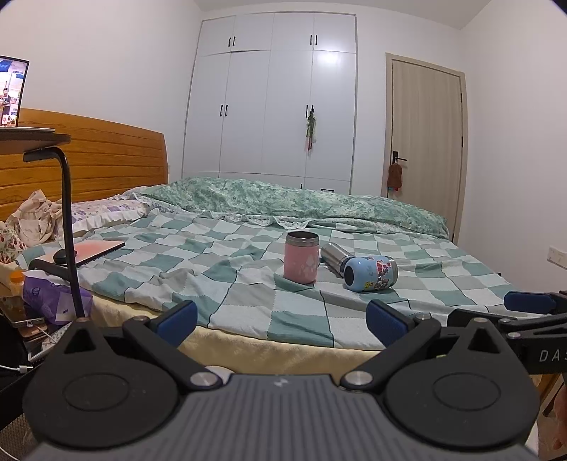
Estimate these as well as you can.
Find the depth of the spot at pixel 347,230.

120 cm.

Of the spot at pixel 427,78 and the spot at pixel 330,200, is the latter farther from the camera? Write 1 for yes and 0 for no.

0

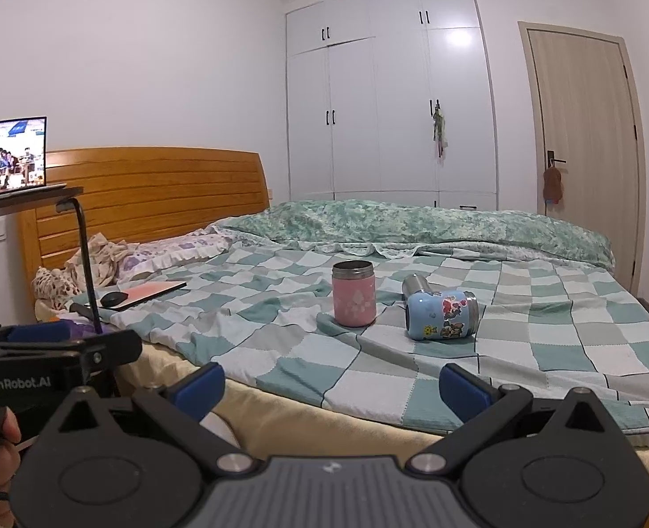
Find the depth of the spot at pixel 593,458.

4 cm.

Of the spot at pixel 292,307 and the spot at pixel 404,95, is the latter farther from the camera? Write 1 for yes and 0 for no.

1

